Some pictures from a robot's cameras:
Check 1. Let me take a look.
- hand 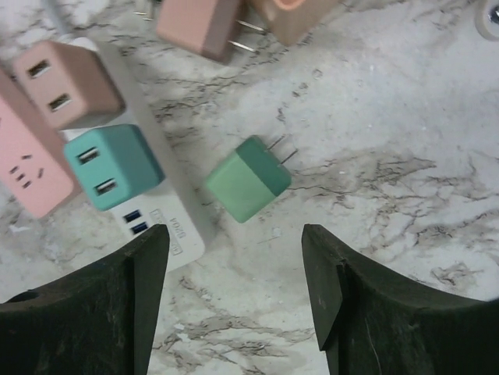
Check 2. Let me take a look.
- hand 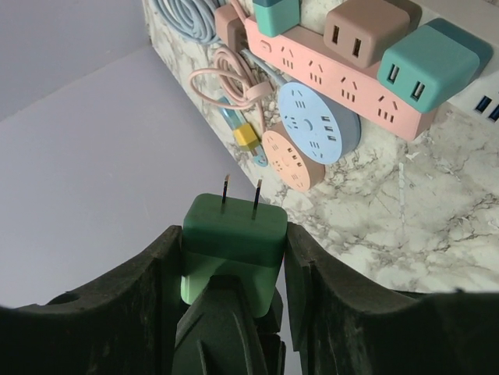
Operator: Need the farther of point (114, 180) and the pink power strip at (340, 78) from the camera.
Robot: point (114, 180)
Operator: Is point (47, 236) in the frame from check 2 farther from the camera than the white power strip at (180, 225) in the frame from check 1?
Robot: Yep.
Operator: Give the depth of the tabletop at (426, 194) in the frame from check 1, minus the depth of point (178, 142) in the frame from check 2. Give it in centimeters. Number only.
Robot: -60.7
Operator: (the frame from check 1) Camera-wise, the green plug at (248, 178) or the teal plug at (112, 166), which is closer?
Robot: teal plug
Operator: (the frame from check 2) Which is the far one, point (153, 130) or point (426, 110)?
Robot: point (153, 130)
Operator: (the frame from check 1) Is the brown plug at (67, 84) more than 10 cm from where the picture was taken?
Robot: Yep.
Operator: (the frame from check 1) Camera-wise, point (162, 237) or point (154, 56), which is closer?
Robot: point (162, 237)
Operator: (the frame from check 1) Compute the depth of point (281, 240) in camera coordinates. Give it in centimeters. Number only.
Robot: 25.3
